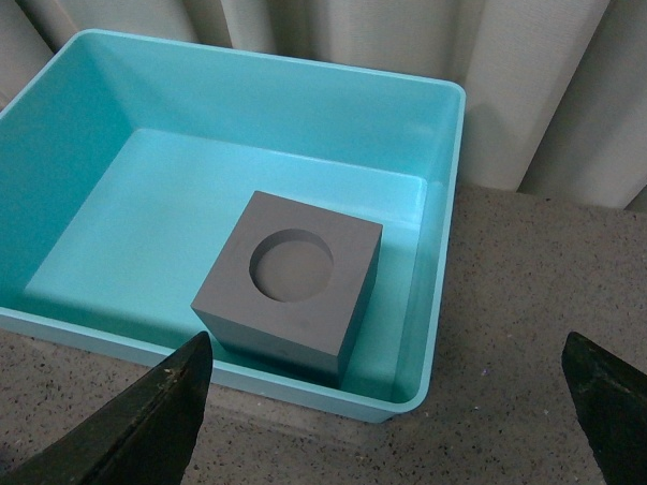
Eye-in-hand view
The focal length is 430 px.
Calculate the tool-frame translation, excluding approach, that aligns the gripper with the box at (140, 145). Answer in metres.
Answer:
To center the box at (140, 145) on the tool axis, the gripper moves 0.211 metres to the left and 0.053 metres down.
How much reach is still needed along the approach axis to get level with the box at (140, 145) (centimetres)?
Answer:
Around 33.7 centimetres to go.
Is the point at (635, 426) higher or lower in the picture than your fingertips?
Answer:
In the picture, the point at (635, 426) appears lower than the fingertips.
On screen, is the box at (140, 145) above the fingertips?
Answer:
Yes.
